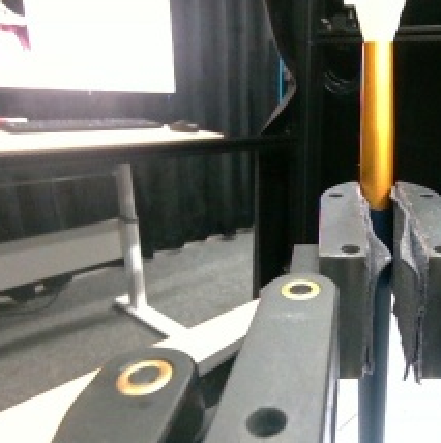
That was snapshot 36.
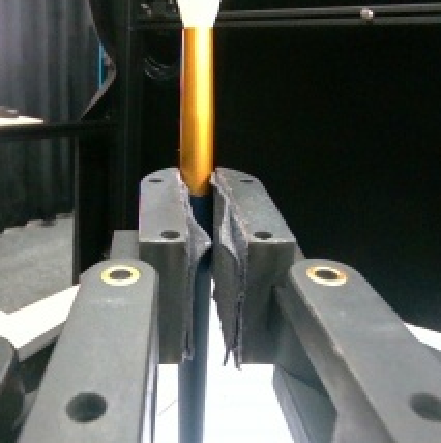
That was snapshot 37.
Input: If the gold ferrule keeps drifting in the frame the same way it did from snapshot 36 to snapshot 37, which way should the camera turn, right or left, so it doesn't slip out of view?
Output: Left
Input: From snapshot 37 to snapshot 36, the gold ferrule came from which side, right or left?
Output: Left
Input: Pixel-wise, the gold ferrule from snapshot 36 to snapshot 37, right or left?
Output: Left
